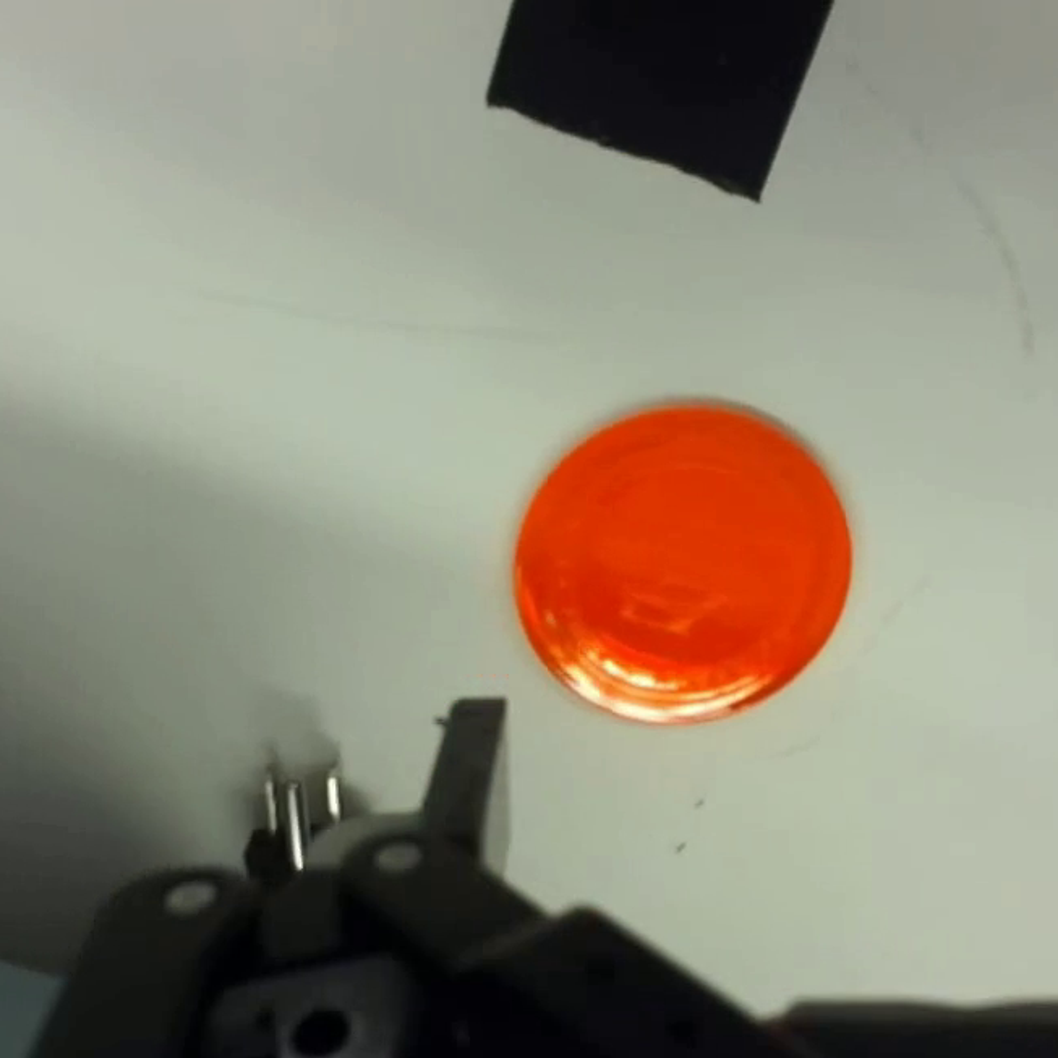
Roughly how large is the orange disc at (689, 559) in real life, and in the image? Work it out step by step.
True size ~ 6.6 cm
Edge pixels: (531, 639), (833, 488)
Size in pixels = sqrt((833 - 531)**2 + (639 - 488)**2) = 338 px
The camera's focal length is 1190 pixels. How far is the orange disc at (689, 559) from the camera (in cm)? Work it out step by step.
Distance = focal length * true size / size in pixels = 1190 * 6.6 / 338 = 23.2 cm
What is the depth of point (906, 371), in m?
0.222
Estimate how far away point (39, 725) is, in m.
0.237
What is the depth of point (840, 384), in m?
0.222
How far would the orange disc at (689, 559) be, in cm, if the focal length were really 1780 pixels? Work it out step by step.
Distance = focal length * true size / size in pixels = 1780 * 6.6 / 338 = 34.8 cm
